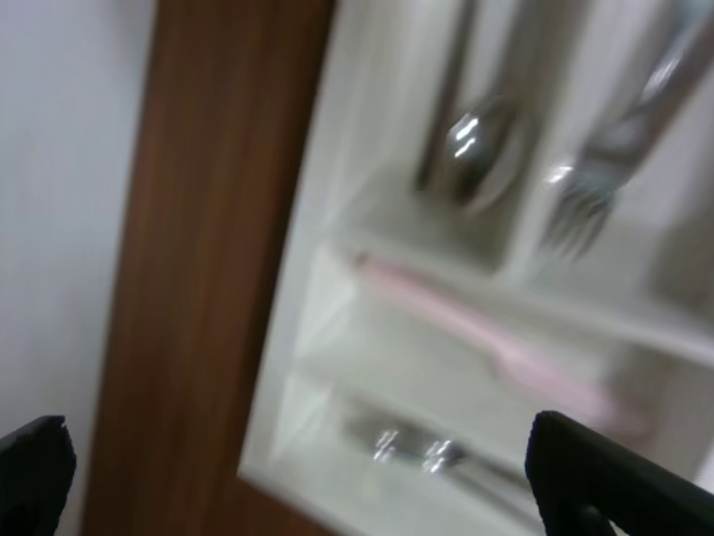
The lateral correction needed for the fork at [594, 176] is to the right.
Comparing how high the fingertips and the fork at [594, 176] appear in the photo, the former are lower.
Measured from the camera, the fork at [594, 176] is 24.4 centimetres away.
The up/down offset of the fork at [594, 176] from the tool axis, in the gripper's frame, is 0.7 centimetres up.
